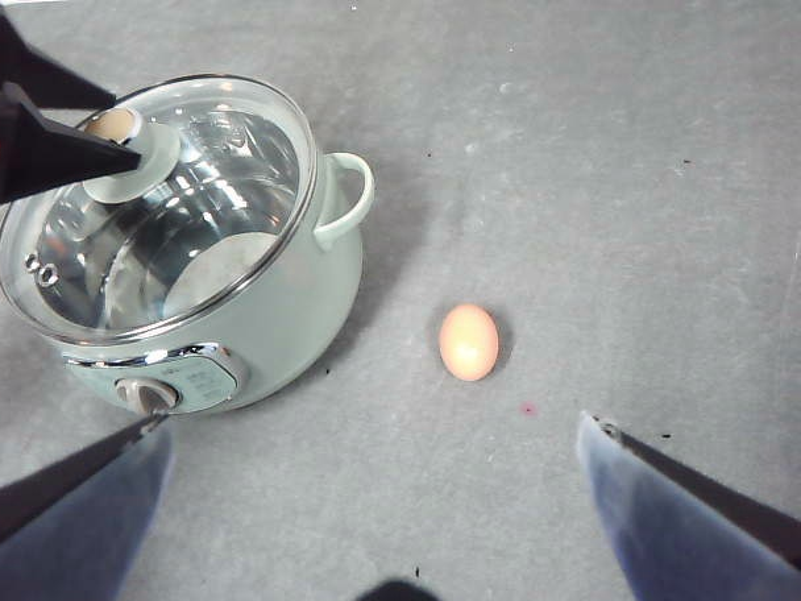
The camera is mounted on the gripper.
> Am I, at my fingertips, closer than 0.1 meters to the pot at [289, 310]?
Nope.
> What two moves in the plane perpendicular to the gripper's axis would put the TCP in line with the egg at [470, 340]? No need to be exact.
In the gripper's frame, pointing the fingers straight at the egg at [470, 340] calls for a shift of 6 centimeters right and 10 centimeters down.
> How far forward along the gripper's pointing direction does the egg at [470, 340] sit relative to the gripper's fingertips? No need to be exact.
Approximately 27 centimeters.
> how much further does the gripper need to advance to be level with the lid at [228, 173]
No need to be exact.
Close to 37 centimeters.
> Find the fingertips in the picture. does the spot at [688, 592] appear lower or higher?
In the picture, the spot at [688, 592] appears lower than the fingertips.
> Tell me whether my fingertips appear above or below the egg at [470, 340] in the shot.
The fingertips appear below the egg at [470, 340] in the shot.
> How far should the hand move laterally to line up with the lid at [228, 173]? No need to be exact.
About 13 centimeters left, I think.
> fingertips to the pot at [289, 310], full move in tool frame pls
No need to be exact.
It's 7 centimeters left, 7 centimeters down and 26 centimeters forward in the gripper's frame.
